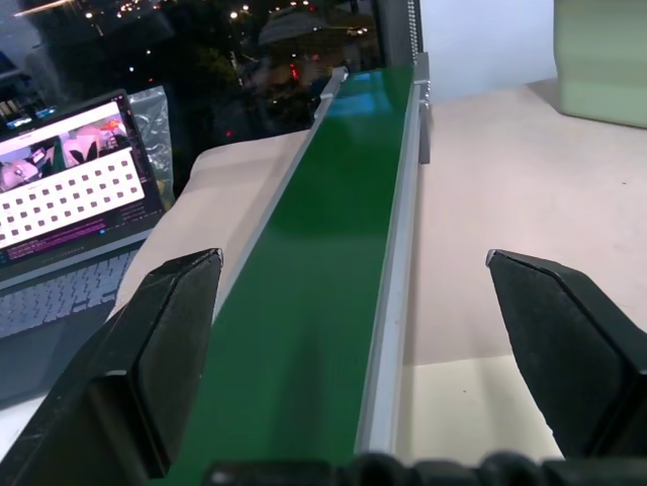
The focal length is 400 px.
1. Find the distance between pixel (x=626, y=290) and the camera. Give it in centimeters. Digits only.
22.2
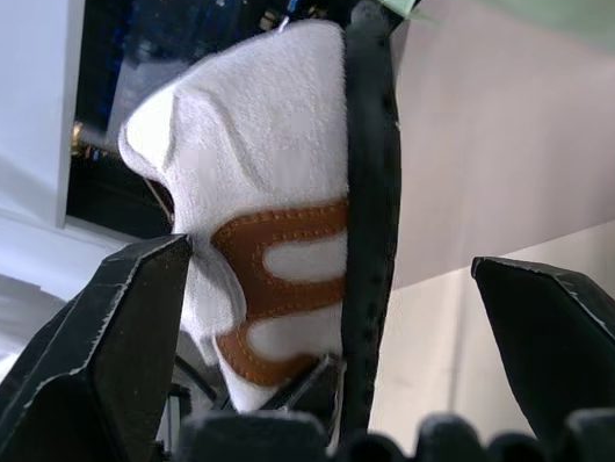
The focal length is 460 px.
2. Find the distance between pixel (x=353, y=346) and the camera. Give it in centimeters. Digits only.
11.6
